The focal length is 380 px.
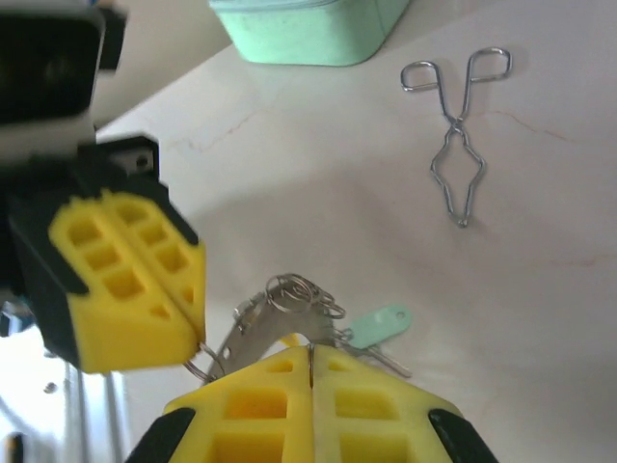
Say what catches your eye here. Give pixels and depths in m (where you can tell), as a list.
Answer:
- mint-green case [308, 28]: 0.425 m
- teal key [377, 325]: 0.274 m
- keyring [253, 326]

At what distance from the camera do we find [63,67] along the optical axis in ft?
0.404

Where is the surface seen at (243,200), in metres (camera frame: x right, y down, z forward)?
(-0.065, -0.033, 0.393)

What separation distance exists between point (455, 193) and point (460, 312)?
0.101 metres

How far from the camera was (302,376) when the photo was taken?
0.075 m

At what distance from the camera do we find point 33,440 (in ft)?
1.063

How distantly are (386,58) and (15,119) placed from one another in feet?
1.301

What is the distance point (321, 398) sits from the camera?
6.7 centimetres

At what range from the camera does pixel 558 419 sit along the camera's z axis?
211 millimetres

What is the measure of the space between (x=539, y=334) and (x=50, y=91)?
28.0 centimetres

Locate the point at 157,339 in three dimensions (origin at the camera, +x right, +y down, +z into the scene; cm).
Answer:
(-4.7, 3.4, 11.9)

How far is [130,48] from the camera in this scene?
0.570 meters

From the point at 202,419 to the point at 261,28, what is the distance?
0.492 meters

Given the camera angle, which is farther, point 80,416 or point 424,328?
point 80,416

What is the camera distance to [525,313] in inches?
9.63

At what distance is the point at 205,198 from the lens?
41.5 centimetres

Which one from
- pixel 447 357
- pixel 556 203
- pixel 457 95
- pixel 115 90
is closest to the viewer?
pixel 447 357

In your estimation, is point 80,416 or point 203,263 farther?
point 80,416
